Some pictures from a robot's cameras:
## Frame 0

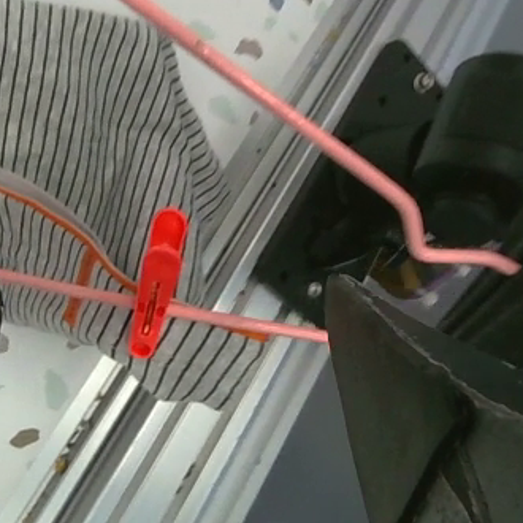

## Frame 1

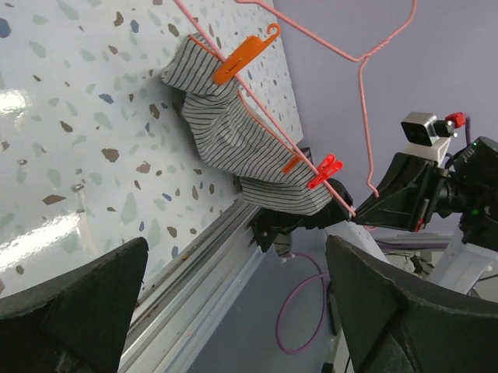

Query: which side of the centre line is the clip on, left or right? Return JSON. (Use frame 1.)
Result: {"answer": "right"}
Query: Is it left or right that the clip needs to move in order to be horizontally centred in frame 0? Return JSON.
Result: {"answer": "right"}
